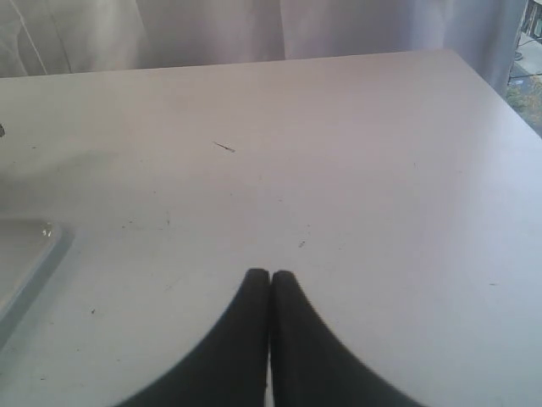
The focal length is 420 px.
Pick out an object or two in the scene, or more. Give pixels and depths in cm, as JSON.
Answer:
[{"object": "tray", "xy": [24, 253], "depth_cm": 37.4}]

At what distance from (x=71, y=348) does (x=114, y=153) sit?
0.889ft

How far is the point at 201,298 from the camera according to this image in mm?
320

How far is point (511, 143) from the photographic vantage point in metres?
0.446

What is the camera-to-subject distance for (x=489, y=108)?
0.512m

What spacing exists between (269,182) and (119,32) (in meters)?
0.514

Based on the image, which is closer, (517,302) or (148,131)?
(517,302)

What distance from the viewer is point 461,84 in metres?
0.572

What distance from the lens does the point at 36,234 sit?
1.289 feet

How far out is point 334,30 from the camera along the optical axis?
738 millimetres

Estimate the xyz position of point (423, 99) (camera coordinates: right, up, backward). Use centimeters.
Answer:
(20.0, 11.0, -54.8)

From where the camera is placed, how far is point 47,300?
1.087ft

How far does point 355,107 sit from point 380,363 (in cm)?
36.1

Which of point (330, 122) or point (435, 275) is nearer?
point (435, 275)

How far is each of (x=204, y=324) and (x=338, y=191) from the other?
18.3 cm

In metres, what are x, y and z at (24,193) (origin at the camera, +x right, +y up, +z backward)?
(-0.266, -0.010, -0.456)

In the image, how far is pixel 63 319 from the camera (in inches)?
12.44

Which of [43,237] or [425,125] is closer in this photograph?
[43,237]
